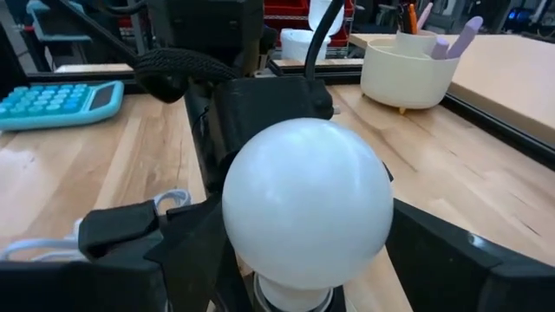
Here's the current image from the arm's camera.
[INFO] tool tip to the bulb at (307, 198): 3 centimeters
